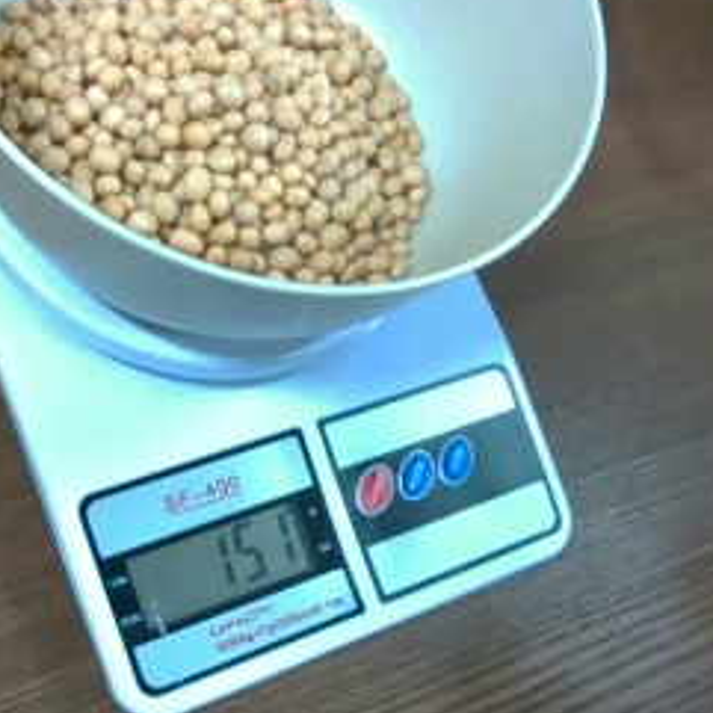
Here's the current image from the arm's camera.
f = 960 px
Prompt: With the gripper opened to 48 millimeters, will the display fit between the fingers? Reply YES or NO.
Response: YES

Prompt: Can you tell how far the white bowl is from the camera?
Response: 264 millimeters

Prompt: how long the display in real life
Response: 49 millimeters

Prompt: Quick one: depth of the white scale?
Response: 271 millimeters

Prompt: Distance of the display from the lens?
Response: 263 millimeters

